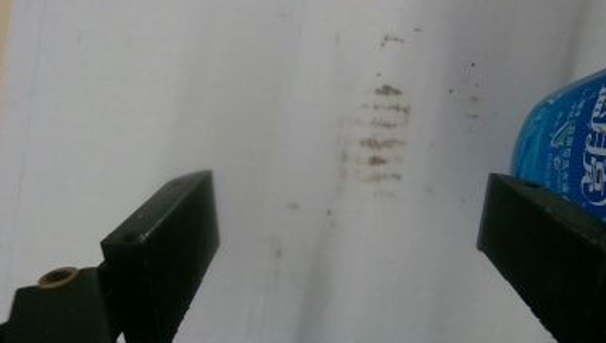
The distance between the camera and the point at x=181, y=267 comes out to 8.3 cm.
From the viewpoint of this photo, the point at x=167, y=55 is 24.0 cm away.
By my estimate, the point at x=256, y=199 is 23.0 cm from the camera.
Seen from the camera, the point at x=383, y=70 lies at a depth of 22.6 cm.
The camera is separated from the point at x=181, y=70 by 23.9 cm.
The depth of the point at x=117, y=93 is 24.3 cm.
